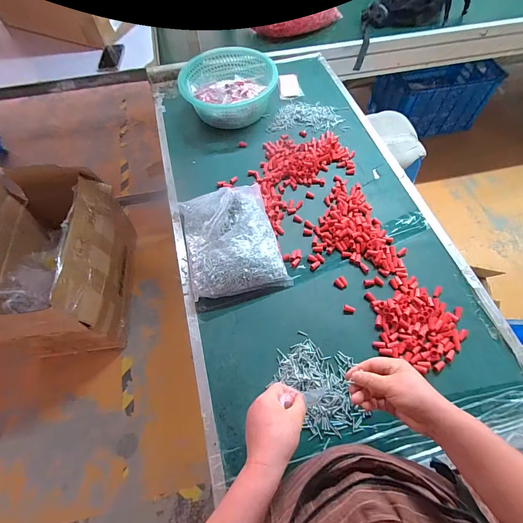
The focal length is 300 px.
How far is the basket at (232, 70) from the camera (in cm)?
89.6
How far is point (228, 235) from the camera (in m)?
0.626
